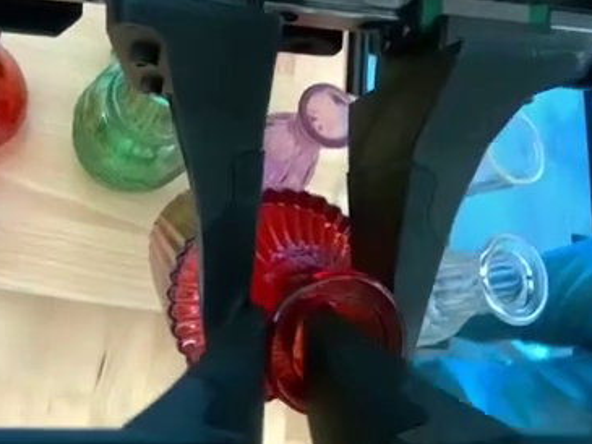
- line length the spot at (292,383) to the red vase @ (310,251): 3.5cm
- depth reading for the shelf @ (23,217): 30.0cm
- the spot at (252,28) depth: 9.6cm
